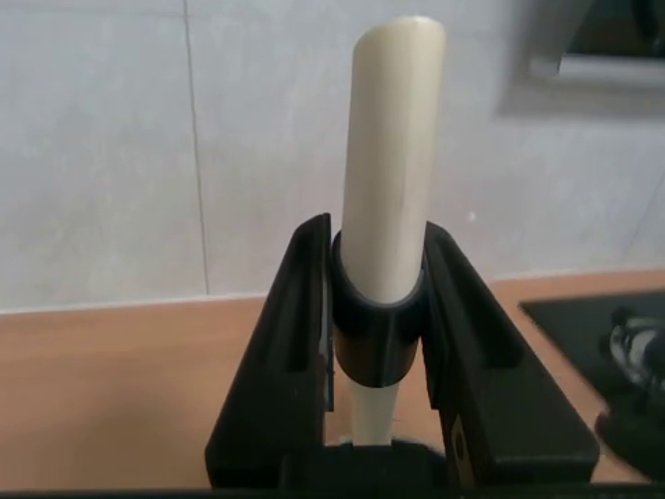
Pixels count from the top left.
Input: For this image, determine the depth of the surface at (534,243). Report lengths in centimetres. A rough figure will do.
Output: 85
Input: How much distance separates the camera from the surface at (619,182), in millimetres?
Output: 796
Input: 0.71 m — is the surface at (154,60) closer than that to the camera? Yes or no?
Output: Yes
